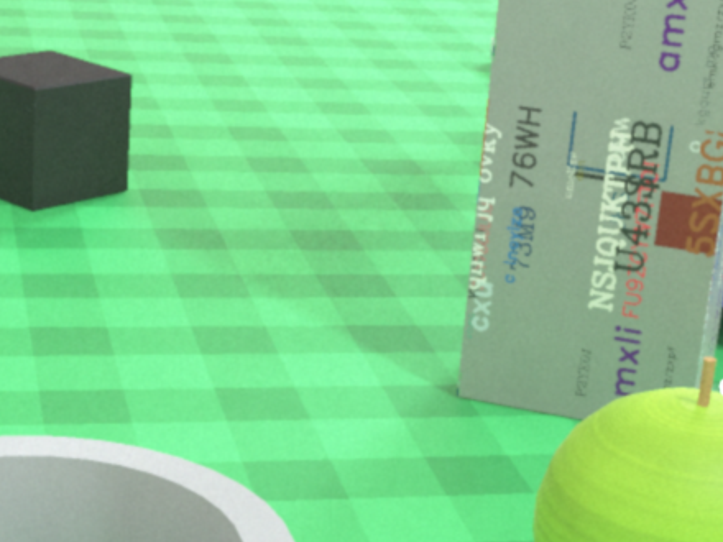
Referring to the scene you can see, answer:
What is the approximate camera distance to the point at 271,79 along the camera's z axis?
88.3 cm

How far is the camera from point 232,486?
343 mm

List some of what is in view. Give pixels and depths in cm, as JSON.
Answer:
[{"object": "block", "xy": [41, 128], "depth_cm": 64.4}]

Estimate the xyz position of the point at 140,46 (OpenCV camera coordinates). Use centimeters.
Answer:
(-11.3, -11.5, 93.0)

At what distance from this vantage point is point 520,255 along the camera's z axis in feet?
1.642

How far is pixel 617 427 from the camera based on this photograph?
369 millimetres

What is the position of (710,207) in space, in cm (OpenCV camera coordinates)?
(9.3, -1.7, 48.1)

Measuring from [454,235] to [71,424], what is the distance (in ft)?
0.731

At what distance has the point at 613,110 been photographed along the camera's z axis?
0.481 m

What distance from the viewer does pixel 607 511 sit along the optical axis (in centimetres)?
35.8

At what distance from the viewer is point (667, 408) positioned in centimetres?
37.1

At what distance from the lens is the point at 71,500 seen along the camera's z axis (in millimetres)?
352
